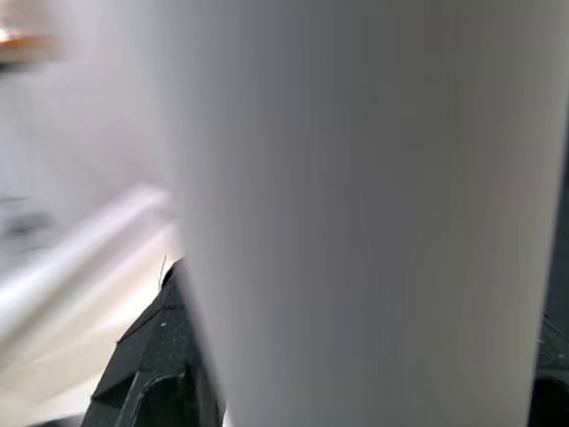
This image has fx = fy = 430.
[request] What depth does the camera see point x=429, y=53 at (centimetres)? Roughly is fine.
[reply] 4 centimetres.
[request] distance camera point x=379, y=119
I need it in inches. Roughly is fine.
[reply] 2 inches.
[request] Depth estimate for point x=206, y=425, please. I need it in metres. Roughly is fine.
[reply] 0.07 metres.
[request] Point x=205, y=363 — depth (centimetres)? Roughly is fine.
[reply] 7 centimetres.
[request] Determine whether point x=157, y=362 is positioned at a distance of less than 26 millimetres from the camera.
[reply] No.
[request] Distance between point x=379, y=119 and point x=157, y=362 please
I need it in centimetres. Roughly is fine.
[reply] 5 centimetres.
